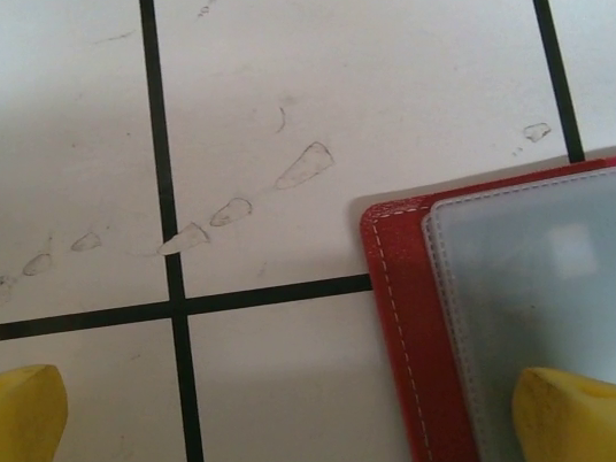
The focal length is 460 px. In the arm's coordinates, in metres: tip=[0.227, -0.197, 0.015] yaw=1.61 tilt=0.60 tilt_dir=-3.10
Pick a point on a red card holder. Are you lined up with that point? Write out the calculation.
Red card holder: pixel (446, 460)
Where the gripper would land, going straight down: (288, 379)
Offset right in the image ~ 0.035 m
Offset up in the image ~ -0.017 m
Image right, in the arm's axes = (cos(yaw), sin(yaw)) = (cos(1.61), sin(1.61)) = (-0.039, 0.999)
Image up, in the arm's axes = (-sin(yaw), cos(yaw)) = (-0.999, -0.039)
Move = offset right * image right + offset up * image up = 0.035 * (-0.039, 0.999) + (-0.017) * (-0.999, -0.039) = (0.016, 0.036) m
Goal = tip + move = (0.227, -0.197) + (0.016, 0.036) = (0.243, -0.161) m
Length of the move = sqrt(0.016**2 + 0.036**2) = 0.039 m
Lined up (within 0.02 m)? 0.039 >= 0.02, so no
